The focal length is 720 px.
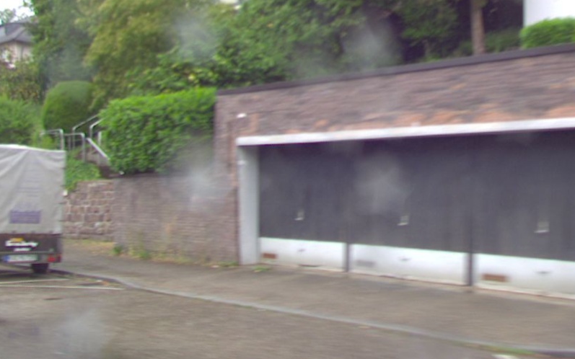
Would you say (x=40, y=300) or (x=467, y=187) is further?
(x=40, y=300)

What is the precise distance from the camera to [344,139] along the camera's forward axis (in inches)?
470

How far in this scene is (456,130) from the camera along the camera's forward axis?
33.6ft

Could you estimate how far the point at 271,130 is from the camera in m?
13.4

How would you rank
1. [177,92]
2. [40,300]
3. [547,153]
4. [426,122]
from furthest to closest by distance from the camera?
[177,92], [40,300], [426,122], [547,153]

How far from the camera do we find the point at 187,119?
1486cm

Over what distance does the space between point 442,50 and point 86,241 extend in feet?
41.3

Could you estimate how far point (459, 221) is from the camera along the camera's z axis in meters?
10.8

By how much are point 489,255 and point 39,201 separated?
26.6ft

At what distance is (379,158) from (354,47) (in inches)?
399

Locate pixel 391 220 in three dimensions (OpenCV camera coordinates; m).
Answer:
(1.75, 0.66, 11.92)

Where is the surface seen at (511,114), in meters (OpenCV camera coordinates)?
(3.08, -0.87, 9.60)

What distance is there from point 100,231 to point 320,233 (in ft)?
32.1

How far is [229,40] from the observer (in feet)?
62.7

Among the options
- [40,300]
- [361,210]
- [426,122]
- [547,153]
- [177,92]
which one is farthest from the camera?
[177,92]

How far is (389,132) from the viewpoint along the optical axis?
11.2 meters

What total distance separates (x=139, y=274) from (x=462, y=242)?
6920 millimetres

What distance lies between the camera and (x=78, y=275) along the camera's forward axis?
15.0m

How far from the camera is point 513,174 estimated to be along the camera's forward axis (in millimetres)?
10099

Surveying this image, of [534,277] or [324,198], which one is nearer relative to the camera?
[534,277]

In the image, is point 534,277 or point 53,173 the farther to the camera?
point 53,173

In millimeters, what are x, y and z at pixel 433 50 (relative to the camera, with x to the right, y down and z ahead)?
(4860, -4187, 23504)

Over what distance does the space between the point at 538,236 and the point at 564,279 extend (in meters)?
0.67
